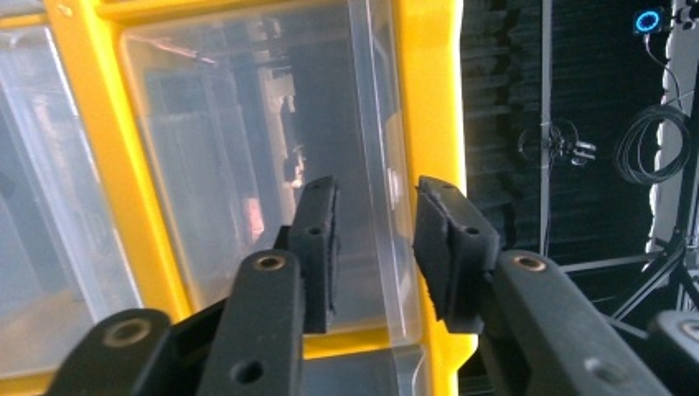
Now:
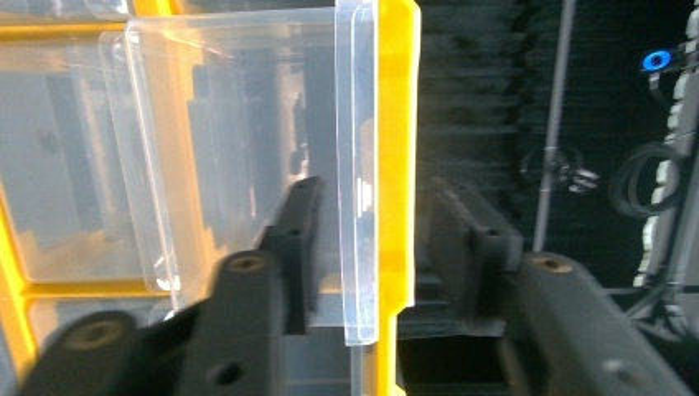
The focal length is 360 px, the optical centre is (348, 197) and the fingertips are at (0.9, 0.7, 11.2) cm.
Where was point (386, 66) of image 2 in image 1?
[417, 35]
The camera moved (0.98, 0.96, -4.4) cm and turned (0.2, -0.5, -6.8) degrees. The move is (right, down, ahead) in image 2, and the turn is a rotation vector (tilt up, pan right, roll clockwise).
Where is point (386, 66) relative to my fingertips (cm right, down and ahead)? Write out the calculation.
Match in image 1: (417, 35)
Lens distortion: small
Corrected for the turn = (417, 35) rotated by (-0.2, 0.5, 6.8) degrees = (439, 46)
Disparity in x = 439 - 386 = 53 px
Pixels from centre = 439 - 348 = 91 px
Depth = (focal length * move right - pixels from centre * move ahead) / disparity = (360 * 0.98 - 91 * (-4.4)) / 53 = (352.8 - (-400.4)) / 53 = 753.2 / 53 = 14.2 cm
Right of the camera = (x - centre x) * depth / focal length = (386 - 348) * 14.2 / 360 = 1.5 cm
Down from the camera = (y - centre y) * depth / focal length = (66 - 197) * 14.2 / 360 = -5.2 cm
From the fingertips = (right, down, depth) - fingertips = (1.5, -5.2, 14.2) - (0.9, 0.7, 11.2) = (0.6, -5.9, 3.0) cm
Between the fingers? no
